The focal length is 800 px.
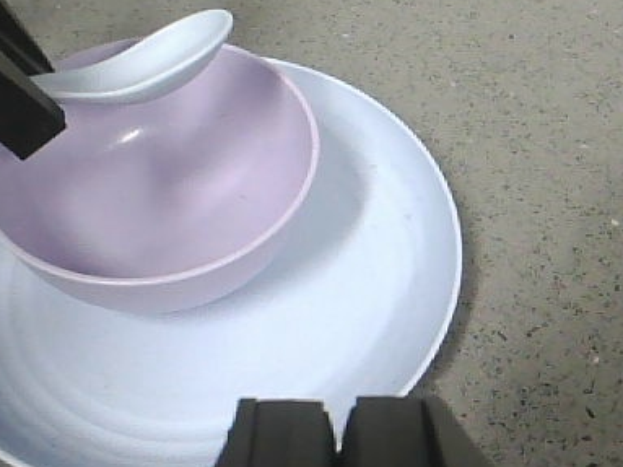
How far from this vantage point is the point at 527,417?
31.8 cm

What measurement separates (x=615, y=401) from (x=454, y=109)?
17.4cm

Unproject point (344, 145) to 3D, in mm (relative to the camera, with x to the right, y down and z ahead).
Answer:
(16, -42, 386)

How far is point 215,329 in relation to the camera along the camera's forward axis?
1.100 ft

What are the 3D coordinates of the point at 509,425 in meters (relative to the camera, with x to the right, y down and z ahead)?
(0.078, 0.076, 0.315)

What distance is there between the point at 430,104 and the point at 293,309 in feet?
0.488

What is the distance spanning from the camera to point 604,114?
422 mm

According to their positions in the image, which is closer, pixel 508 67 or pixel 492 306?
pixel 492 306

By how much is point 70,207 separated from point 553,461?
0.225 meters

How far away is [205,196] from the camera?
14.53 inches

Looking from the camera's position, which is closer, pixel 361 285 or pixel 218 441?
pixel 218 441

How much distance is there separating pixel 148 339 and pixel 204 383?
1.23 inches

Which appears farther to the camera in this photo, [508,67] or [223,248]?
[508,67]

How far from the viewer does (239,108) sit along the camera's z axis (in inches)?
14.49

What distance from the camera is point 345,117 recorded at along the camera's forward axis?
388 mm

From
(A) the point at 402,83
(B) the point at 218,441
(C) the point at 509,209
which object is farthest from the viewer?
(A) the point at 402,83

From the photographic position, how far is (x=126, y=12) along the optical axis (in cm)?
47.0

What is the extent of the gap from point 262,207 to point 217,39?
0.081 meters

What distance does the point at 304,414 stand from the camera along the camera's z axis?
0.108 metres

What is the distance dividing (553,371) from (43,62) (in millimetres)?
238

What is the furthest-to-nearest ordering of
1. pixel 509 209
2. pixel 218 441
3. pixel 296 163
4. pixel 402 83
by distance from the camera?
pixel 402 83, pixel 509 209, pixel 296 163, pixel 218 441

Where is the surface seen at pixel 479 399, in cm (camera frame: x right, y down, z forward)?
(6.8, 6.7, 32.2)

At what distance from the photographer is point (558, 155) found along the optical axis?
404mm
